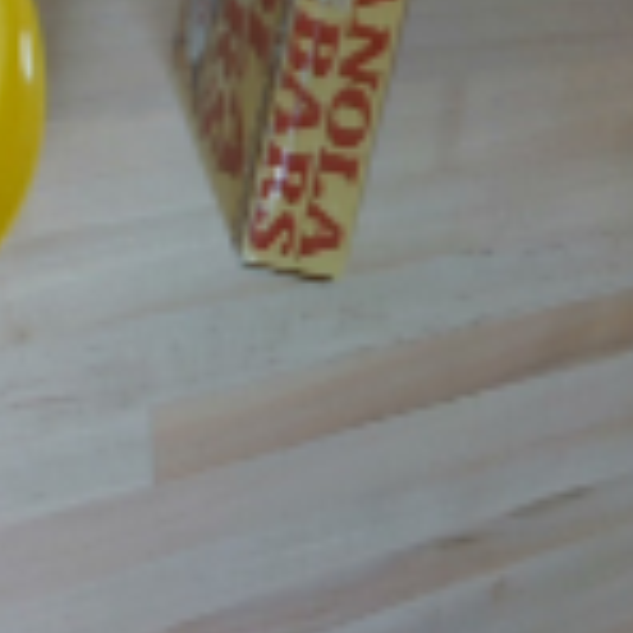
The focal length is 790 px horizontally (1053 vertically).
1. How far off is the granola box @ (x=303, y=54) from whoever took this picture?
Maybe 22.9 centimeters.
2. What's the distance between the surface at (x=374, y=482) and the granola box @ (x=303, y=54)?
26.4 centimeters
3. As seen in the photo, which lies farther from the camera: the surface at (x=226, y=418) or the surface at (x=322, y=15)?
The surface at (x=226, y=418) is deeper.
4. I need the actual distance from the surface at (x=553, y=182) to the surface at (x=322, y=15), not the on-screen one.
That's roughly 23.6 centimeters.
